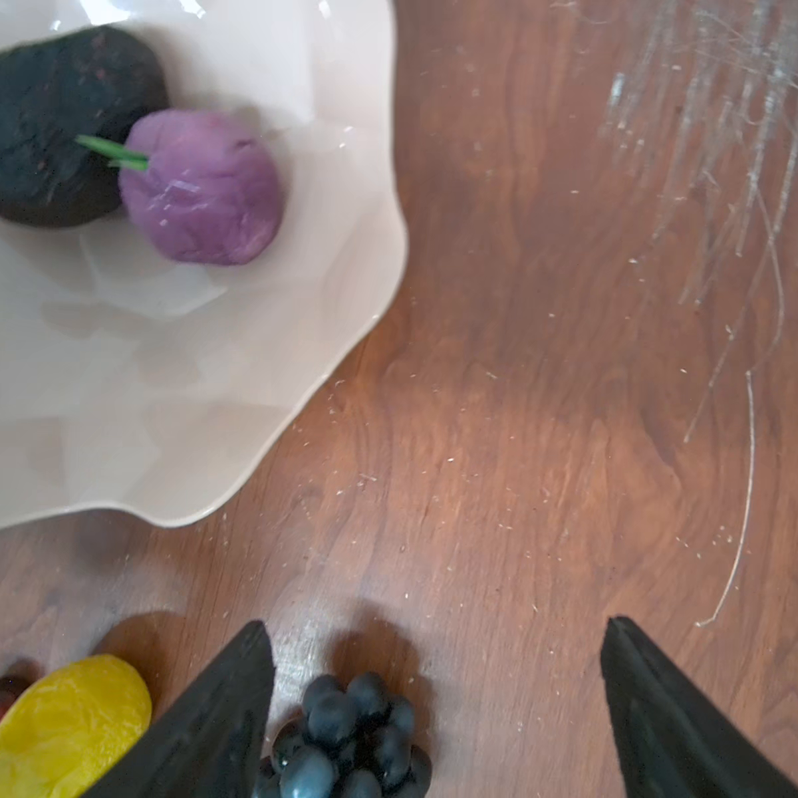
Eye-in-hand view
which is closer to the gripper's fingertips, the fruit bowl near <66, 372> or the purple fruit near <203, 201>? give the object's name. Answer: the purple fruit
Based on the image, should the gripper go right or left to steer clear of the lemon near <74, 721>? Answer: right
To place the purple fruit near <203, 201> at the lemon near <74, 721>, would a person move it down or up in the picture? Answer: down
